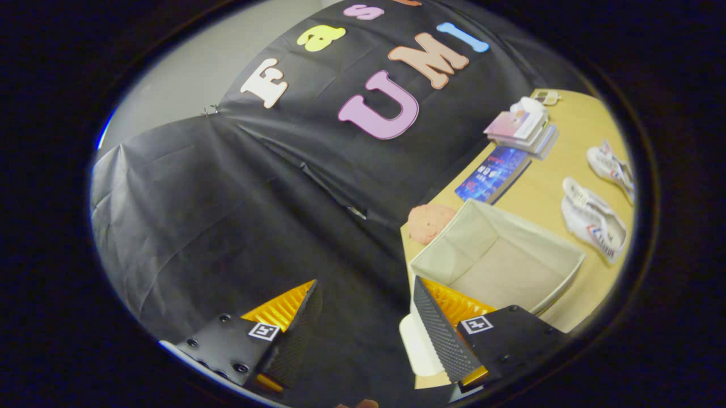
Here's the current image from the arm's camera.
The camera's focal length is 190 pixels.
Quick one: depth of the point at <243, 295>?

Approx. 422 mm

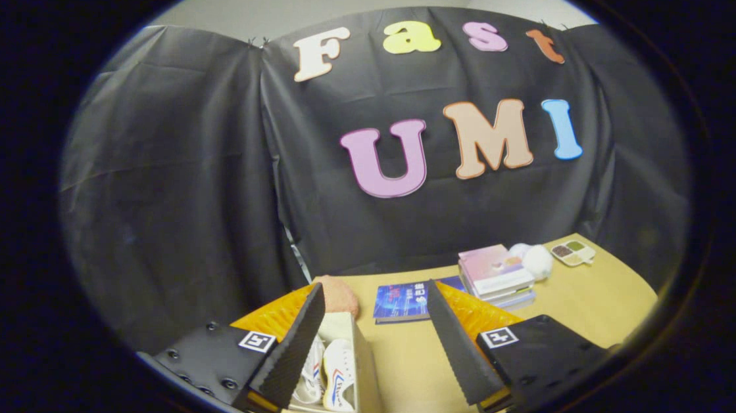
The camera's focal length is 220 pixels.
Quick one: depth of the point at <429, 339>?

Approx. 411 mm

